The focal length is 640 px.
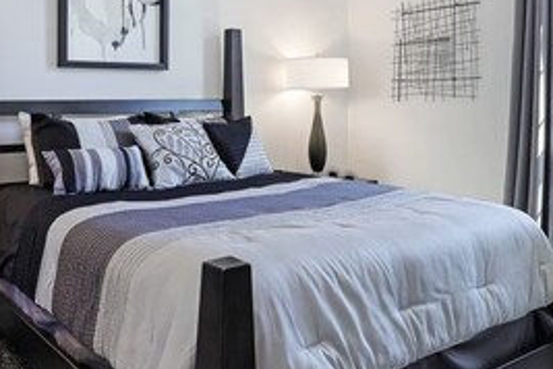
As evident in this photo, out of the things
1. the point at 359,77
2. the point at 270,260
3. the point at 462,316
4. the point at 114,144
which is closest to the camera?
the point at 270,260

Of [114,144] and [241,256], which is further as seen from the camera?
[114,144]

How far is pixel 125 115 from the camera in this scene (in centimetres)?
371

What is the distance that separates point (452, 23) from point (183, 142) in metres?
2.00

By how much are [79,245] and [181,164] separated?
1018 mm

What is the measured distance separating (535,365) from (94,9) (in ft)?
9.11

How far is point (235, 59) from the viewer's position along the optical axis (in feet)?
13.5

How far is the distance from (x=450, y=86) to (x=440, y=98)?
12cm

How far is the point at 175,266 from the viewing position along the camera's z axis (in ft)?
5.81

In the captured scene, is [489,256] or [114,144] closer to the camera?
[489,256]

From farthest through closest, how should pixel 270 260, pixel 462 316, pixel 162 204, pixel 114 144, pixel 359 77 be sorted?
1. pixel 359 77
2. pixel 114 144
3. pixel 162 204
4. pixel 462 316
5. pixel 270 260

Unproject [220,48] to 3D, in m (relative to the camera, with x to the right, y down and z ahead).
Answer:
(-0.37, -0.90, 4.17)

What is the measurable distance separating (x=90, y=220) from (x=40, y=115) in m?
1.17

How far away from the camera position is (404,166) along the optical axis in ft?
14.9

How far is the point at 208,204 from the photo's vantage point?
8.44ft

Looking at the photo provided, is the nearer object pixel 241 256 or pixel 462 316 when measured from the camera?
pixel 241 256

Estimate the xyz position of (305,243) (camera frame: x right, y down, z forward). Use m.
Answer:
(0.08, 0.16, 1.87)

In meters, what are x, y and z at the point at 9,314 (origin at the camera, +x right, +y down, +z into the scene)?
(-1.14, 0.53, 2.79)

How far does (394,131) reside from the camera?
460 centimetres

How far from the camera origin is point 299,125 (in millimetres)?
4701

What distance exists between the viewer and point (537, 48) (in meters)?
3.51

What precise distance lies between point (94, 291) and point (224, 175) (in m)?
1.38

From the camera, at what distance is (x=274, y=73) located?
4514 mm
